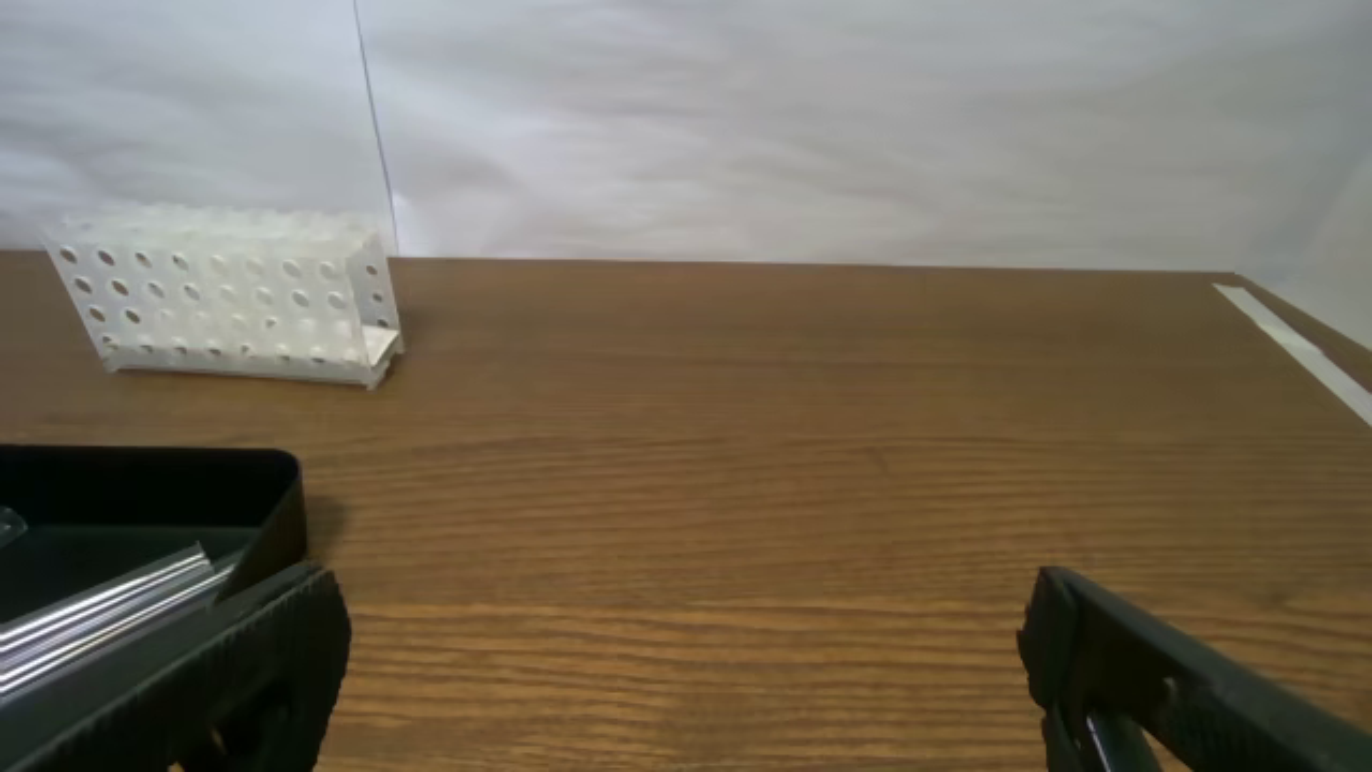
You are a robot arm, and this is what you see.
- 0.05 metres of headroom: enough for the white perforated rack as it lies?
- no
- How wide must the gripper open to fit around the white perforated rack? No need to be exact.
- 0.11 metres
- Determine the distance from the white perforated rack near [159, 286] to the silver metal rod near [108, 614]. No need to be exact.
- 0.22 metres
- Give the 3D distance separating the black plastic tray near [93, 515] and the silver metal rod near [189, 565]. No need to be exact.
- 0.07 metres
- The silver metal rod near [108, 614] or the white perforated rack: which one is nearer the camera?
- the silver metal rod
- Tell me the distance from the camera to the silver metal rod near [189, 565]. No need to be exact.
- 0.31 metres
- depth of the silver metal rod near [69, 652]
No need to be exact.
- 0.28 metres
